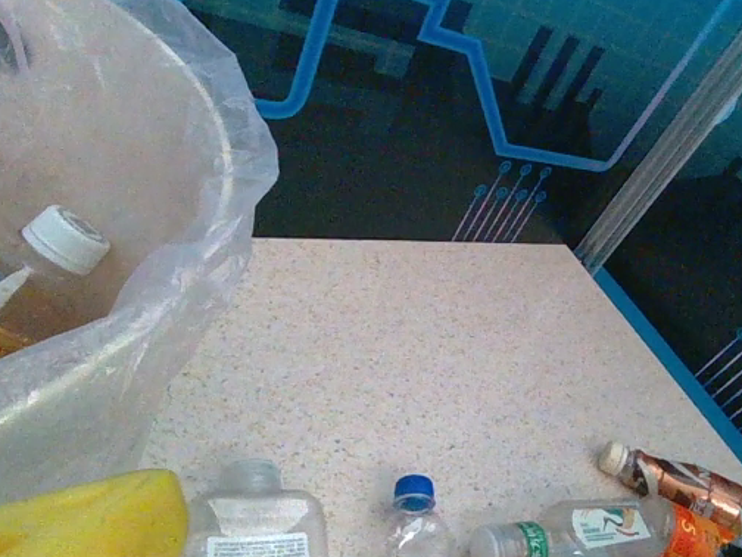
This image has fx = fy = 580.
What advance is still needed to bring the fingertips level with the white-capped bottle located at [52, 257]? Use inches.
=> 6.2 inches
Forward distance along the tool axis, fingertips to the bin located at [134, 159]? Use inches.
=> 6.4 inches
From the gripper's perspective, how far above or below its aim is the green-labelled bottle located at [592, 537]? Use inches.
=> 11.9 inches down
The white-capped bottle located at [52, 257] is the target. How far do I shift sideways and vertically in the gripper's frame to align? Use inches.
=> 7.1 inches left, 1.0 inches down
